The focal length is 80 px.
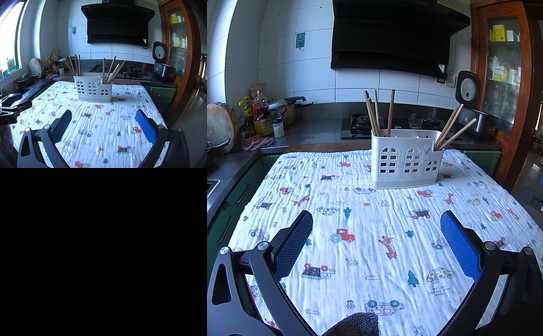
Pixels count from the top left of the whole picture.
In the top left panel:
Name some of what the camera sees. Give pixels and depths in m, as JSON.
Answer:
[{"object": "white cloth", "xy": [97, 122], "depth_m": 0.296}, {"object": "white utensil holder", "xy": [94, 89], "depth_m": 0.386}, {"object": "rice cooker", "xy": [163, 70], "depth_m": 0.731}, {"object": "gas hob", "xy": [134, 74], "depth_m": 0.902}]

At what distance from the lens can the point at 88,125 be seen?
0.285m

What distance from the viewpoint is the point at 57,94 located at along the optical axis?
0.484 m

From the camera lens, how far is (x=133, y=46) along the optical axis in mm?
1021

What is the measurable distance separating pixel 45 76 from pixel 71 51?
0.611m

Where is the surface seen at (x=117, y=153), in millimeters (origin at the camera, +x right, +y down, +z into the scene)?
(45, 199, 180)

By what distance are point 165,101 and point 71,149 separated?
1.042 m

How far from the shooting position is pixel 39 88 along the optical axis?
0.647 metres

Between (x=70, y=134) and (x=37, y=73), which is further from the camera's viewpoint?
(x=37, y=73)

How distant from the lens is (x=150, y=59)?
1.071 m

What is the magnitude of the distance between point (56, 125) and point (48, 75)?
1.022 meters

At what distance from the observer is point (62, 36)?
104.2 centimetres

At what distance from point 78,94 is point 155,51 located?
1.110 m

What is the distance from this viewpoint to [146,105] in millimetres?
382

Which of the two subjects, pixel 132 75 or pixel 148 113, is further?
pixel 132 75

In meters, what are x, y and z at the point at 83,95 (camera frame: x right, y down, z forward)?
(-0.104, 0.040, 0.417)

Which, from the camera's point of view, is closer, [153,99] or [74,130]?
[74,130]

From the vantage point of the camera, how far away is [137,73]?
0.911 meters
